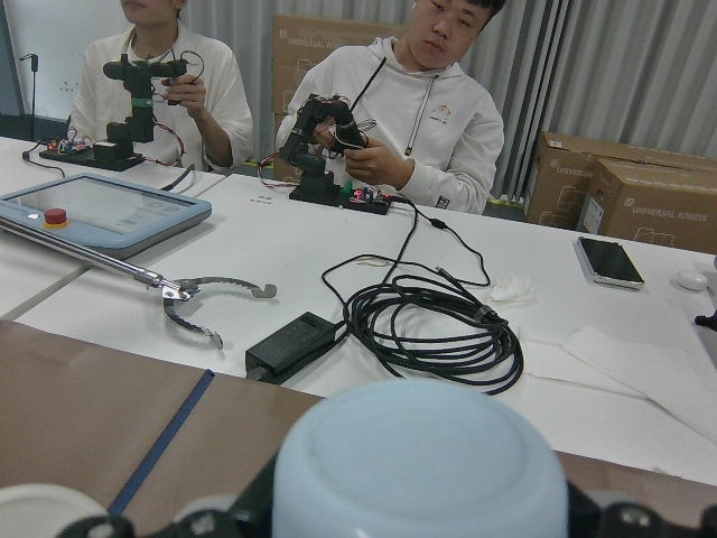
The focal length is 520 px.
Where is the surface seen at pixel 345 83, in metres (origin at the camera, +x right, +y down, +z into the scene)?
(-0.040, -0.487, 1.369)

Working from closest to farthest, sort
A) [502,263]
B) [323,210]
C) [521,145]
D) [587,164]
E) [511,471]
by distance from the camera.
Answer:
[511,471], [502,263], [323,210], [587,164], [521,145]

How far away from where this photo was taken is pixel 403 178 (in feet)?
3.976

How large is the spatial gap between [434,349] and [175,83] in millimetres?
889

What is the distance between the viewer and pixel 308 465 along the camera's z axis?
121 millimetres

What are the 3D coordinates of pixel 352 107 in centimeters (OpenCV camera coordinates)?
(-2.2, -42.1, 135.4)

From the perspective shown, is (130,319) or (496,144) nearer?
(130,319)

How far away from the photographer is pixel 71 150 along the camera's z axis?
1.113 metres

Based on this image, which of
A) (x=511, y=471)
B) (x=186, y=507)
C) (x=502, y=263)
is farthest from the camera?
(x=502, y=263)

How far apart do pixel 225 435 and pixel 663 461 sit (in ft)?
1.400

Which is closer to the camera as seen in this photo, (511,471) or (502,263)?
(511,471)

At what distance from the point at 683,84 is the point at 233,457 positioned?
3.226 metres

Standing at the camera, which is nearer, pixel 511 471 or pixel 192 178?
pixel 511 471

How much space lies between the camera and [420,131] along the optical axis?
1.319 meters

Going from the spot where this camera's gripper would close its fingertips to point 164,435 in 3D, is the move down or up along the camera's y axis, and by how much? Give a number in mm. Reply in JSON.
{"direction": "down", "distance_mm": 67}

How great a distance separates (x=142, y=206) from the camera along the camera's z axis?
858mm

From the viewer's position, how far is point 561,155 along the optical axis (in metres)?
2.671

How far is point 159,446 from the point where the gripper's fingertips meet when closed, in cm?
28.0

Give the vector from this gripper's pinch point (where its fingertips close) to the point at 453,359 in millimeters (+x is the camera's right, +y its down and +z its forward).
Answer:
(97, 48, 452)

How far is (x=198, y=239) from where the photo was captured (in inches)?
33.25

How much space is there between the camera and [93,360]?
1.488ft

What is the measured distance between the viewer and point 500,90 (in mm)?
2952

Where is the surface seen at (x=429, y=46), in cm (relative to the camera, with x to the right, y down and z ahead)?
(16.7, -54.0, 126.4)

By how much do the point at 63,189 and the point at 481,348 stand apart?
746 mm

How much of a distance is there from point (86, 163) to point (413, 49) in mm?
802

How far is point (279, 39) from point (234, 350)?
2.413m

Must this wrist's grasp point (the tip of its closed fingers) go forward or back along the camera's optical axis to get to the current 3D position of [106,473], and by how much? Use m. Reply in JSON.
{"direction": "forward", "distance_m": 0.196}
